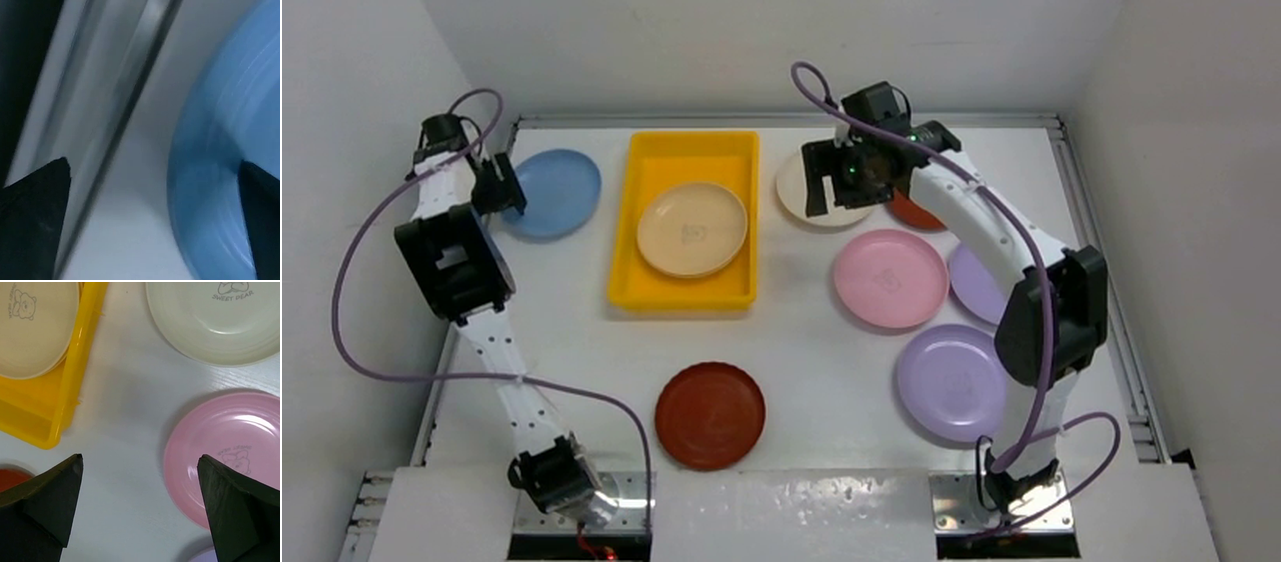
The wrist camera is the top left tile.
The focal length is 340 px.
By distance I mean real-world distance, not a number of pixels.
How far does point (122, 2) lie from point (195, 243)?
11.4cm

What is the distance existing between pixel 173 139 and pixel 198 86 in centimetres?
2.6

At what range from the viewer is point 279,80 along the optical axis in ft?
0.420

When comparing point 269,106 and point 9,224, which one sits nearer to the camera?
point 9,224

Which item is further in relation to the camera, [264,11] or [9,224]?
[264,11]

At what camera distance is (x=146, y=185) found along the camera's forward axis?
15.7 cm

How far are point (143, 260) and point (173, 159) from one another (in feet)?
0.200

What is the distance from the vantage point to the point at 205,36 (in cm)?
12.7

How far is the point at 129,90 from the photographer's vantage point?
14.1 centimetres

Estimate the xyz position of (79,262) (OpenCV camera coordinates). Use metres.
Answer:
(-0.031, 0.062, 0.180)

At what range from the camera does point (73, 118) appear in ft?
0.498

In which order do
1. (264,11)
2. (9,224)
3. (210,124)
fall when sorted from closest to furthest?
(9,224) < (264,11) < (210,124)

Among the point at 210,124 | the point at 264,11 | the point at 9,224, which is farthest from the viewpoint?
the point at 210,124

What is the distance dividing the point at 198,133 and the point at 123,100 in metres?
0.035

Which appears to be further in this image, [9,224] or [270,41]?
[270,41]

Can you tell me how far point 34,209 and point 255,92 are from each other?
0.091 meters

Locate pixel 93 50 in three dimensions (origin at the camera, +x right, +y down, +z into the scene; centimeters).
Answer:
(-1.9, -3.6, 13.7)

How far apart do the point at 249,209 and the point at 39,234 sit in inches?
2.95

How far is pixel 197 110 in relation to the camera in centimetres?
13.7

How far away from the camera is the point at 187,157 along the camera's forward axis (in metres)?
0.146

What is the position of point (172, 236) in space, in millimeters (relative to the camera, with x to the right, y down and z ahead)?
(16, 47, 168)

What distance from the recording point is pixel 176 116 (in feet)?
0.464

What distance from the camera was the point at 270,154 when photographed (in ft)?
0.464
